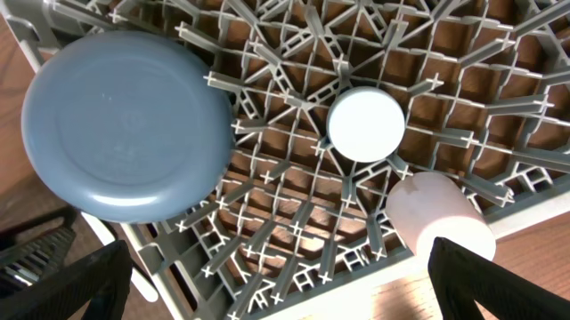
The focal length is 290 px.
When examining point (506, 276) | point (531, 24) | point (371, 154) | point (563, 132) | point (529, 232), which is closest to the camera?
point (506, 276)

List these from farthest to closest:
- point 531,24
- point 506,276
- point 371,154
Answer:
point 531,24, point 371,154, point 506,276

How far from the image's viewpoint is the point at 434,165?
301 millimetres

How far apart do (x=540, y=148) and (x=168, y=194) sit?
366mm

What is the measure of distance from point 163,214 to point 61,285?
0.743ft

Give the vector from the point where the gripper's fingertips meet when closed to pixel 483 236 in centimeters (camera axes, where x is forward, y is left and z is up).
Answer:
(12.2, -15.2, -2.4)

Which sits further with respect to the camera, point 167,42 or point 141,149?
point 167,42

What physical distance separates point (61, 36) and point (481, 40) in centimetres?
47.2

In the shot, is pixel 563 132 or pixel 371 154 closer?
pixel 371 154

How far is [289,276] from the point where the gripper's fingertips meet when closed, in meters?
0.23

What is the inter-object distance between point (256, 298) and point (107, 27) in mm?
390

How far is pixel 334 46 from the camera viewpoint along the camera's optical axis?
31.0cm

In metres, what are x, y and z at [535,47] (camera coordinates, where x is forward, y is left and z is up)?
(0.273, -0.241, 0.106)

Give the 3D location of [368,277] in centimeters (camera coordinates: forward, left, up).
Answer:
(31.7, -9.5, -13.1)

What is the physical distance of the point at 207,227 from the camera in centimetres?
38.2

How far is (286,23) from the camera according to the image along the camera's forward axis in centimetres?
31.1

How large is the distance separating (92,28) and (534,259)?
1.942 feet

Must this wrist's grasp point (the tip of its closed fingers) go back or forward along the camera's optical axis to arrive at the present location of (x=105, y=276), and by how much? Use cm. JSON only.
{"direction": "back", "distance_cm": 1.8}

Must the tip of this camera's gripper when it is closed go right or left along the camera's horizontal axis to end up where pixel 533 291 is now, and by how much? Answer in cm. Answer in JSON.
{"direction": "right", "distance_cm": 5.4}

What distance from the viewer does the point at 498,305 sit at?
0.07 m

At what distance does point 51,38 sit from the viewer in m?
0.33

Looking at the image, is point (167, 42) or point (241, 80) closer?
point (167, 42)

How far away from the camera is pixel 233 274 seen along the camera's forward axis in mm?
383

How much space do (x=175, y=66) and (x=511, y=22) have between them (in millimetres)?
323

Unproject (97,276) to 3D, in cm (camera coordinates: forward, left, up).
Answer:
(7.4, 4.8, -3.0)

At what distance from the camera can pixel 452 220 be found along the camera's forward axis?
0.720 feet

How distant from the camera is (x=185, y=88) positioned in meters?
0.27
